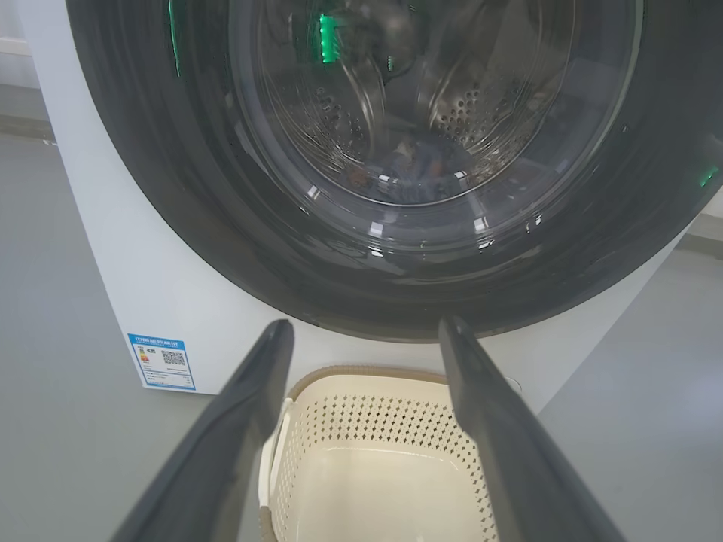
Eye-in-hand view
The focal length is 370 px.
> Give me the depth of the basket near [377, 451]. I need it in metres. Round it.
0.52
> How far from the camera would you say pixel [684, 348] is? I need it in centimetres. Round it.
80
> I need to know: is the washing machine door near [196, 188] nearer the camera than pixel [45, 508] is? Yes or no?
Yes
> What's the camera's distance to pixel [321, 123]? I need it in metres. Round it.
0.32
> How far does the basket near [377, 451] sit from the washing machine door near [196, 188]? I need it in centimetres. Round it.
42
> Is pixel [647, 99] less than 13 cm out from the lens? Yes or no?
No
